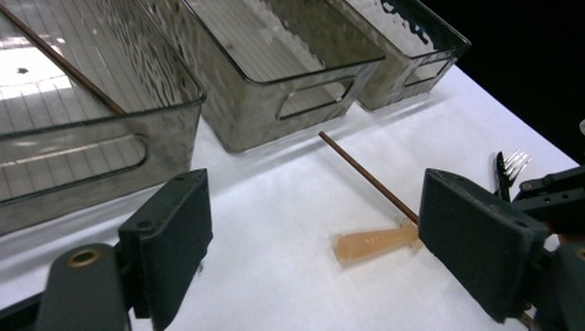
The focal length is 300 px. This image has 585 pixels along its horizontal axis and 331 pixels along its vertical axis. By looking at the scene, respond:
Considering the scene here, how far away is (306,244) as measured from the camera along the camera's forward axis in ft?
0.725

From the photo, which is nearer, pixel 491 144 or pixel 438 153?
pixel 438 153

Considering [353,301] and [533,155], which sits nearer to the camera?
[353,301]

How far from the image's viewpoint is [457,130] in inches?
15.35

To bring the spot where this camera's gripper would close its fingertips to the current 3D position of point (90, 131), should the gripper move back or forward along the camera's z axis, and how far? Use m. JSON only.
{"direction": "forward", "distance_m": 0.023}

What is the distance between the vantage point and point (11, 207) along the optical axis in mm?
146

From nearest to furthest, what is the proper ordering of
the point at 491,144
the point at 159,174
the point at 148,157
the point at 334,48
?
the point at 148,157
the point at 159,174
the point at 334,48
the point at 491,144

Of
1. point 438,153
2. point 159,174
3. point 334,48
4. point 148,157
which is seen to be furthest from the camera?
point 438,153

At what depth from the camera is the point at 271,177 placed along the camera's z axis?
0.809 feet

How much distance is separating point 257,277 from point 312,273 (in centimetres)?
4.0

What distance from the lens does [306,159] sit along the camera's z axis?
0.272 metres

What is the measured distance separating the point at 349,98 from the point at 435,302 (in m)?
0.191

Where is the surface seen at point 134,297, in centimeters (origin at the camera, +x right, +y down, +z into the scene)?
(-3.5, 2.9, 6.6)

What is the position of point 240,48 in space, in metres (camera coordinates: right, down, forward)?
(-0.057, -0.130, 0.331)

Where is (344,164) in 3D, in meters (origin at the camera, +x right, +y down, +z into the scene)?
(0.049, -0.001, 0.283)

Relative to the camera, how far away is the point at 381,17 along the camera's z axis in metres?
0.451

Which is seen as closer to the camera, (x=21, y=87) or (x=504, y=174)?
(x=21, y=87)

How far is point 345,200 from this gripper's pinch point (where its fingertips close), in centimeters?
15.1

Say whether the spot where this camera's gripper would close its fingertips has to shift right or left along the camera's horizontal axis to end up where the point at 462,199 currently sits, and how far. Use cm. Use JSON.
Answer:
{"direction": "right", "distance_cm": 3.5}

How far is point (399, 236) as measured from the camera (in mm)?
243

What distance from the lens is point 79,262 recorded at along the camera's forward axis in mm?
61

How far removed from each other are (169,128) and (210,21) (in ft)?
0.762

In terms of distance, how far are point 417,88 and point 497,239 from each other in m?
0.349

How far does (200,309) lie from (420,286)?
164mm

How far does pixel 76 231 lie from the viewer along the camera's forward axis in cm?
17.5

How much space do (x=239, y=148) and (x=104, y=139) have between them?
109 mm

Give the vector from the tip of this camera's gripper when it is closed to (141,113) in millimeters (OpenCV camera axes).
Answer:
(-83, -33, 32)
